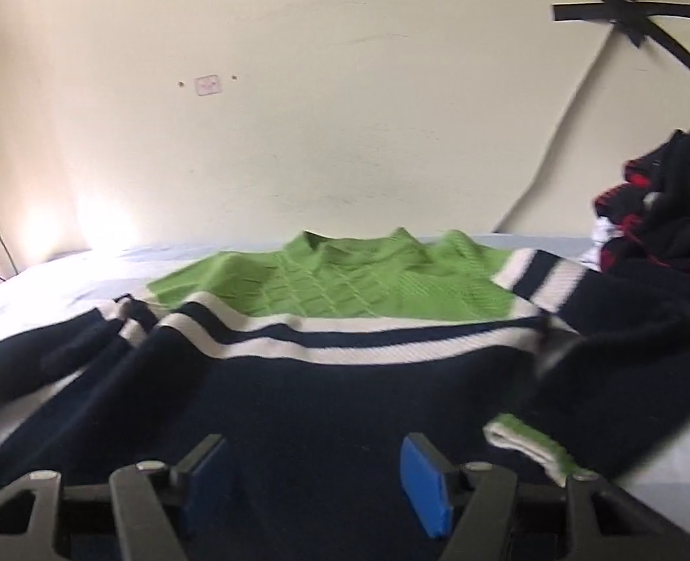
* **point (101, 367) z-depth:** 35.2 centimetres.
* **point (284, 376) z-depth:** 31.6 centimetres.
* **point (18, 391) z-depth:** 34.9 centimetres.
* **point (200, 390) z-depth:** 31.4 centimetres.
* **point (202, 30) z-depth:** 53.3 centimetres.
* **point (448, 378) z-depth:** 28.2 centimetres.
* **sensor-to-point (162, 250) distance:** 67.1 centimetres.
